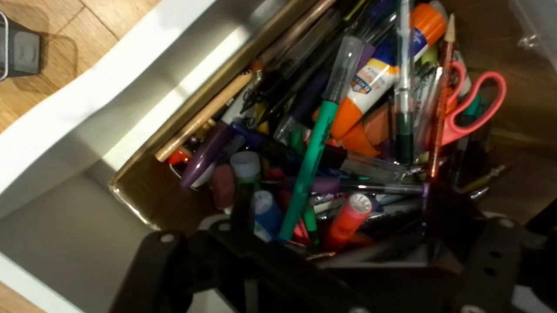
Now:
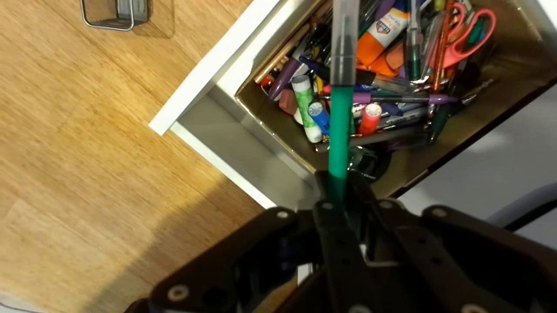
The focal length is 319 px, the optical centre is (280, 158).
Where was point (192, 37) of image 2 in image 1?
hidden
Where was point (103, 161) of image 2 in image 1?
out of view
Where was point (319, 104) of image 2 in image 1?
[268, 195]
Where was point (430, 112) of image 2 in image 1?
[424, 207]
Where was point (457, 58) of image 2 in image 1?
[457, 135]
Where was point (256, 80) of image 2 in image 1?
[158, 156]
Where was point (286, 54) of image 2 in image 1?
[212, 117]
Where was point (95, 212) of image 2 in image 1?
out of view
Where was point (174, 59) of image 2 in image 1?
hidden
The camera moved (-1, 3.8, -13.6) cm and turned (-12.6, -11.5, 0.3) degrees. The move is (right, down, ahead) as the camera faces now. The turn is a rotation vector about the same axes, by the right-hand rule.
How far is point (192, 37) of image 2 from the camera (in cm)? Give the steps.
Same point in image 1: hidden, so can't triangulate
Depth ≈ 74.4 cm
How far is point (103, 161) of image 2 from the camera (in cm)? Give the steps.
Same point in image 1: out of view, so can't triangulate
Depth ≈ 89.1 cm
